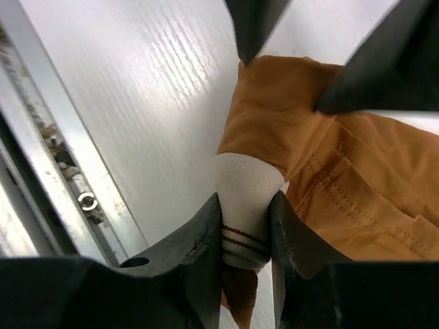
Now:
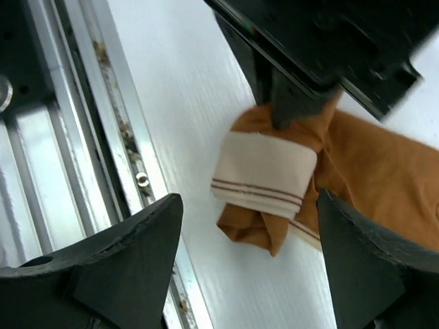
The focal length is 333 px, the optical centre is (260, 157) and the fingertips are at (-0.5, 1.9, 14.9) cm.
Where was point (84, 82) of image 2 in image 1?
out of view
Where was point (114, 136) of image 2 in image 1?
[34, 145]
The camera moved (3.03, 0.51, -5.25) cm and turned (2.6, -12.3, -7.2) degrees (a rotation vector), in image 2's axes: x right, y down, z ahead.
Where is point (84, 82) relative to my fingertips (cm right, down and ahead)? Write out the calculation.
Match in image 1: out of view, so can't triangulate
Depth by eye ≈ 23.4 cm
Right of the camera ≈ -12.6 cm
Down from the camera ≈ -5.3 cm
From the fingertips = (right, down, depth) - fingertips = (-12.6, -5.3, 23.4) - (-0.5, 1.9, 14.9) = (-12.1, -7.2, 8.5) cm
Between the fingers? no
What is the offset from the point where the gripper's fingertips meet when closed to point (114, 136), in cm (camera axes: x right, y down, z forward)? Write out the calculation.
Match in image 1: (34, 145)
Lens distortion: small
Corrected for the turn = (34, 145) rotated by (-2.6, 12.3, 7.2) degrees = (128, 140)
Shift in x = 128 - 114 = 14 px
Pixels from centre = 128 - 260 = -132 px
Depth = (focal length * move right - pixels from centre * move ahead) / shift = (333 * 3.03 - (-132) * (-5.25)) / 14 = (1008.99 - 693) / 14 = 315.99 / 14 = 22.6 cm
Right of the camera = (x - centre x) * depth / focal length = (114 - 260) * 22.6 / 333 = -9.9 cm
Down from the camera = (y - centre y) * depth / focal length = (136 - 157) * 22.6 / 333 = -1.4 cm
From the fingertips = (right, down, depth) - fingertips = (-9.9, -1.4, 22.6) - (-0.5, 1.9, 14.9) = (-9.4, -3.3, 7.7) cm
Between the fingers? no
